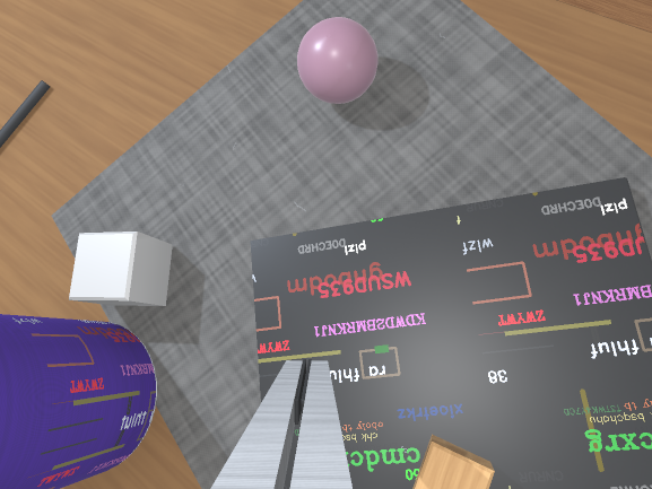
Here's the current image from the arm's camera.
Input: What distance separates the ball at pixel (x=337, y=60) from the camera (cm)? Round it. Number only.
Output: 20
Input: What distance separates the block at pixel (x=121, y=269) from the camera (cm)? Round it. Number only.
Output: 21
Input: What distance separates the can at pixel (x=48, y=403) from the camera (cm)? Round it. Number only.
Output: 16
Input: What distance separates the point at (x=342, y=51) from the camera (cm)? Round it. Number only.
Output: 20
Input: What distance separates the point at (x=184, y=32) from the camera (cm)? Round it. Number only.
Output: 28
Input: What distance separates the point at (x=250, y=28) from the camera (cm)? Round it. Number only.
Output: 26
